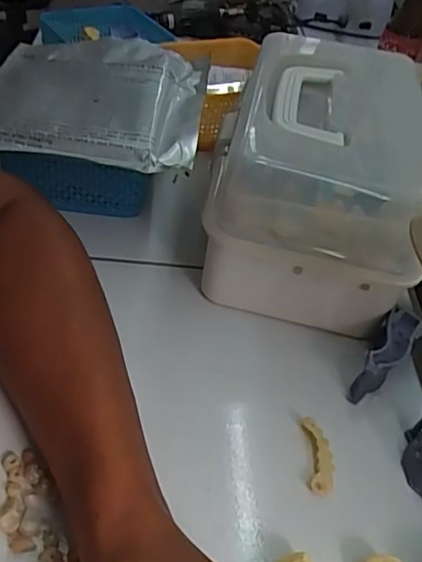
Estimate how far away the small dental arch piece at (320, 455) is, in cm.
34.0
